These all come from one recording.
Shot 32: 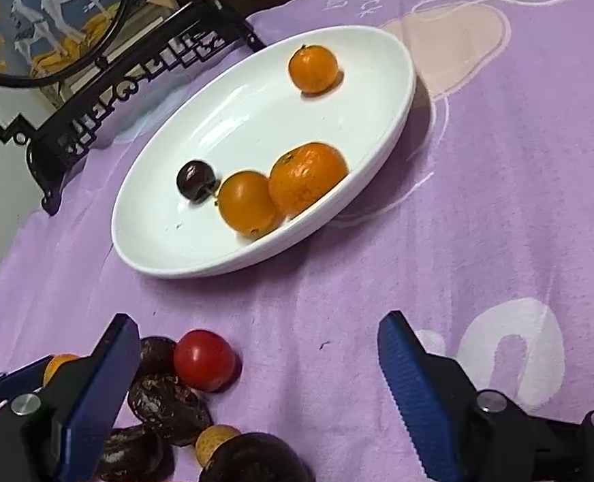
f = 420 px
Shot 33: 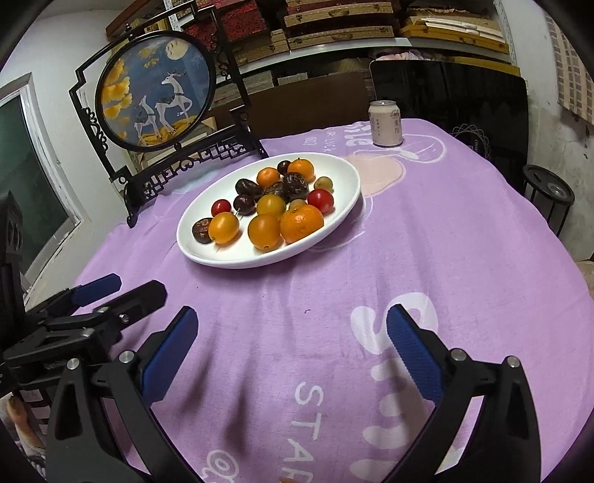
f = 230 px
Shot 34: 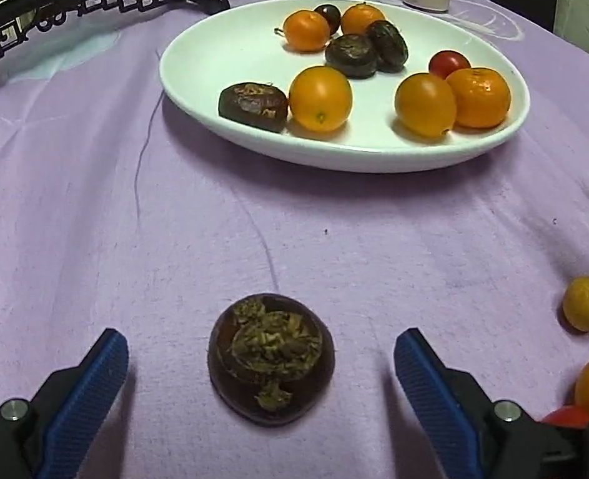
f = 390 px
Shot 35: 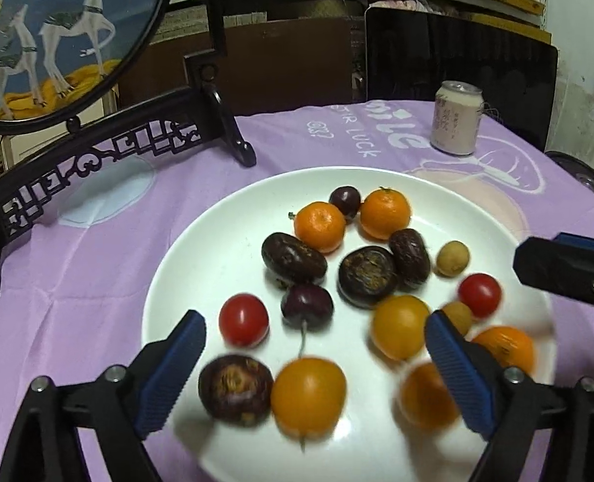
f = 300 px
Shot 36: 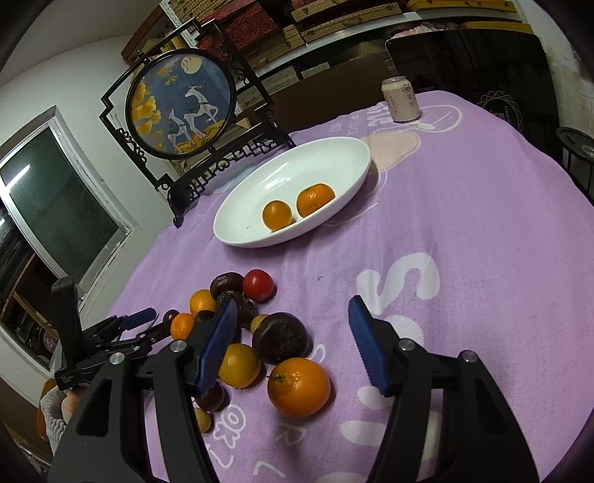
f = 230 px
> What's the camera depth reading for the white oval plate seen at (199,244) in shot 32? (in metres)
0.281
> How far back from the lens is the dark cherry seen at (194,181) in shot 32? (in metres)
0.301
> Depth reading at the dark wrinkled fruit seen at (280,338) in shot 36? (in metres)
0.151
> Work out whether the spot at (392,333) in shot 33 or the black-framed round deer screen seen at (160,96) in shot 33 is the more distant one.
black-framed round deer screen seen at (160,96) in shot 33
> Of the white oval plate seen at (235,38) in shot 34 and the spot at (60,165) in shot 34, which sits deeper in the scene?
white oval plate seen at (235,38) in shot 34
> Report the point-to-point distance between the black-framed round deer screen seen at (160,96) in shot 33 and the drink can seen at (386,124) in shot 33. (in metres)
0.497
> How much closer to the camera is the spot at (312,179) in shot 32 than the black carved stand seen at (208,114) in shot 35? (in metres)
0.140
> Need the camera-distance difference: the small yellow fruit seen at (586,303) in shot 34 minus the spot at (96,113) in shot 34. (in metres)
-0.124
